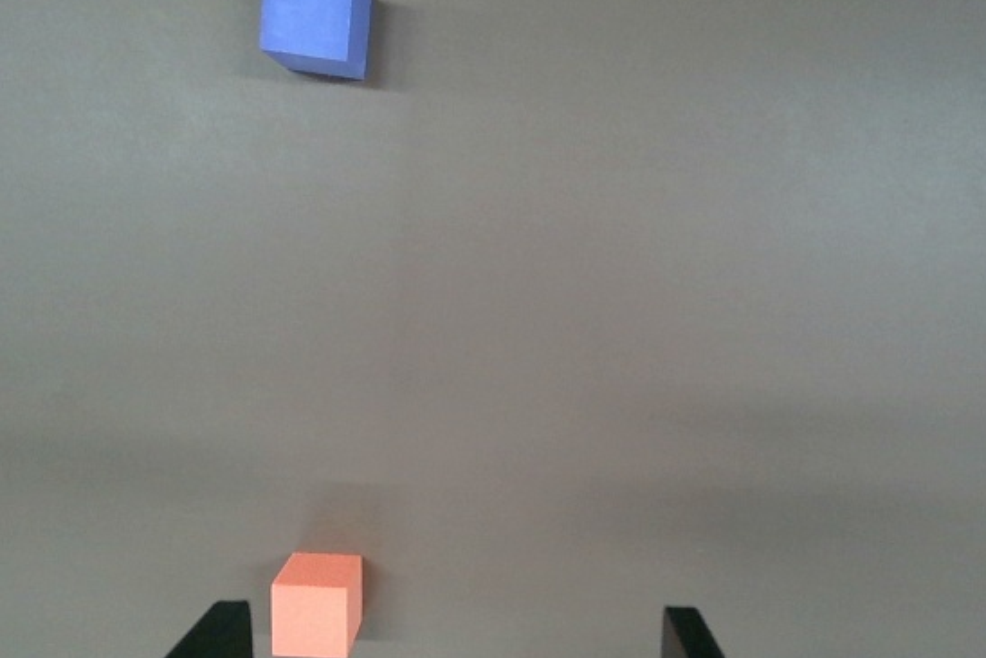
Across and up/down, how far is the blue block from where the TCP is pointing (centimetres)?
left 11.6 and up 26.6
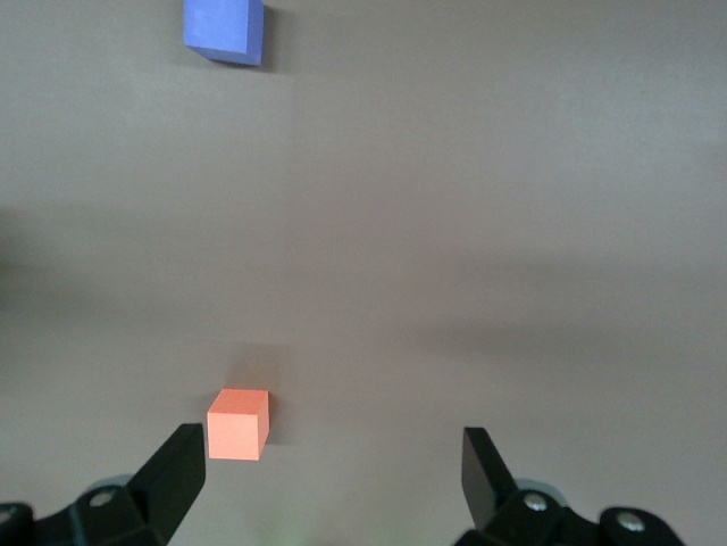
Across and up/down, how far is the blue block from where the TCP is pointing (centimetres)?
left 12.1 and up 26.0
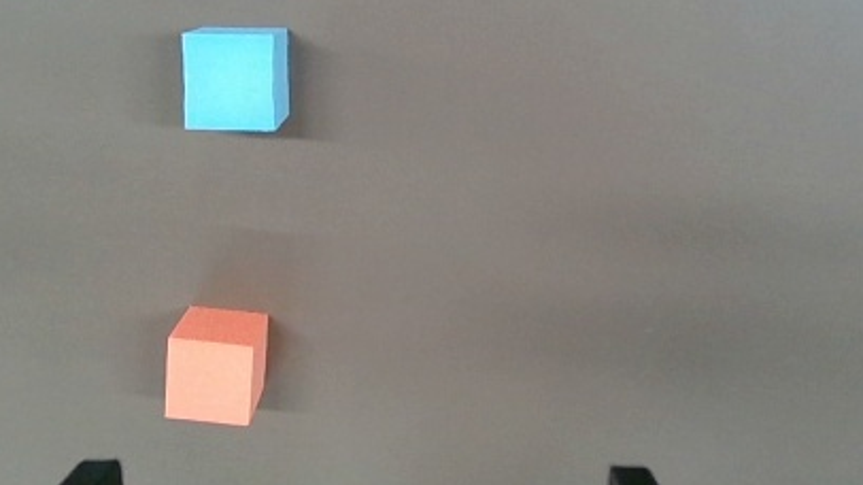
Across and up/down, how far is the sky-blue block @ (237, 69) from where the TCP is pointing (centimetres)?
left 10.7 and up 9.0
